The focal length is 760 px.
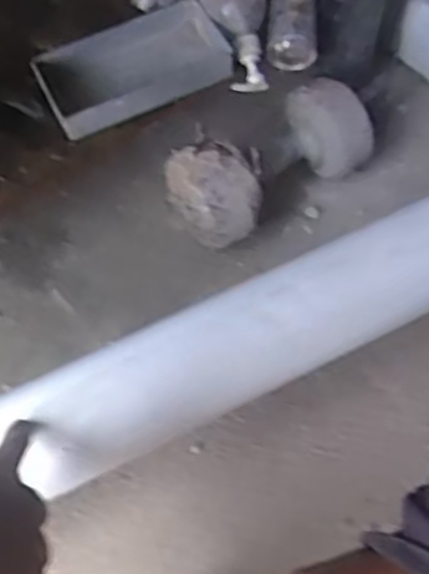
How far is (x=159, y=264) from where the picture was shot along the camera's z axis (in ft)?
2.81

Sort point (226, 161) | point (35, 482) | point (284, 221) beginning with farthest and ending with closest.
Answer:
point (284, 221)
point (226, 161)
point (35, 482)

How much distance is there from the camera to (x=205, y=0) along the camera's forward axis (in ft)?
2.70

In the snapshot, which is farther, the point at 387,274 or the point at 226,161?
the point at 226,161

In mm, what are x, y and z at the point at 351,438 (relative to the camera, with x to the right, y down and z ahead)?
(127, 140, 759)

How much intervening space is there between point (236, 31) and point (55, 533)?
1.783ft

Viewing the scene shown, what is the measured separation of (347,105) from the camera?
840 mm

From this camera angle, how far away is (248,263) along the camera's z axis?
849 millimetres

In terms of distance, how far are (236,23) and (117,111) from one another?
170mm

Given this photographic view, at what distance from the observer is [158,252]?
2.842 feet

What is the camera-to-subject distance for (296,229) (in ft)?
2.85

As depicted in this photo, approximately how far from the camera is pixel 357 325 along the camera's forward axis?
643 millimetres

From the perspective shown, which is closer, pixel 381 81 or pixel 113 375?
pixel 113 375

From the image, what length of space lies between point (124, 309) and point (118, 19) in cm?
34.3

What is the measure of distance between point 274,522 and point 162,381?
20.5 centimetres

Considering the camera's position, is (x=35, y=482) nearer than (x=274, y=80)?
Yes

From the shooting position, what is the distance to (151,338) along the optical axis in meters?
0.61

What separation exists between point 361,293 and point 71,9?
0.52 m

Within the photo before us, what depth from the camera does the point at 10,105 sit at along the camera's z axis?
80.6cm

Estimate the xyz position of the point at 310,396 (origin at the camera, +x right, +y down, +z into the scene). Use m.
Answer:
(0.092, 0.104, 0.778)

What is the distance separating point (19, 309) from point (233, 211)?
0.844ft

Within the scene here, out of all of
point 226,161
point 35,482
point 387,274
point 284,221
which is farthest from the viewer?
point 284,221

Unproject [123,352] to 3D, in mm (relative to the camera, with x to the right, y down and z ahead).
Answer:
(-73, 51, 608)
